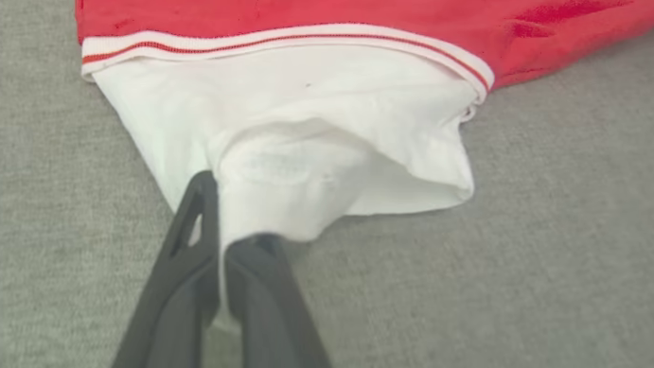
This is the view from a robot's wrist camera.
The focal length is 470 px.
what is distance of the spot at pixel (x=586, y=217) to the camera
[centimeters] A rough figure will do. approximately 19 centimeters
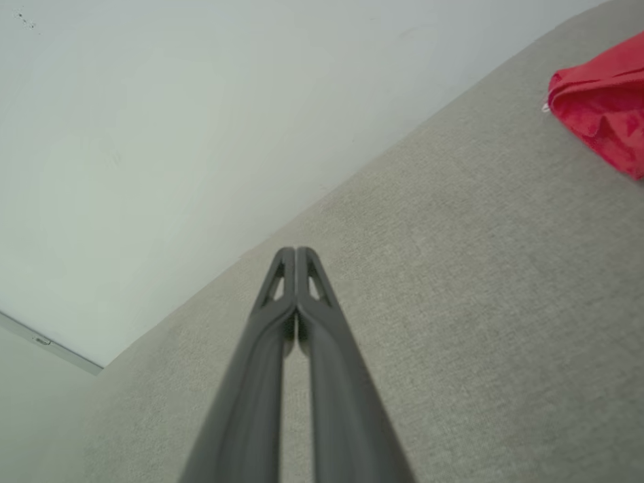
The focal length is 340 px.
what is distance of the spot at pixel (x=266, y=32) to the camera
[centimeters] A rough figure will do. approximately 53 centimeters
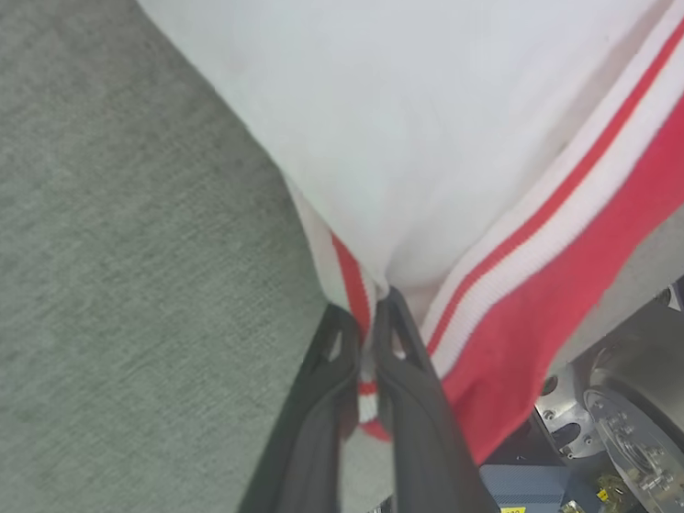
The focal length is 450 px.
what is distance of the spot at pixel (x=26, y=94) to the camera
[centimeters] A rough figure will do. approximately 9 centimeters
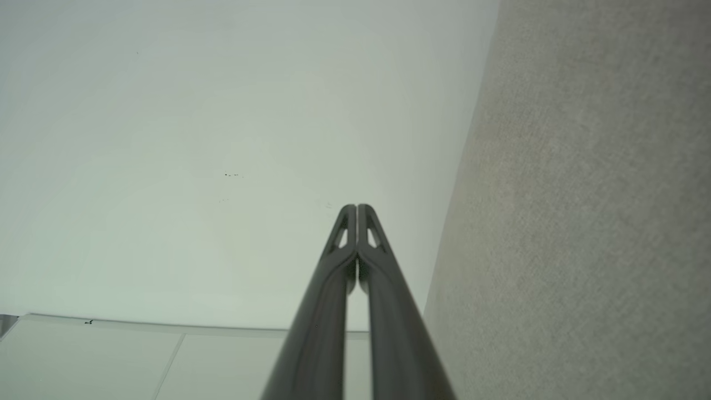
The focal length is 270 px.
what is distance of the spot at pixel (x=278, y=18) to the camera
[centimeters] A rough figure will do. approximately 51 centimeters
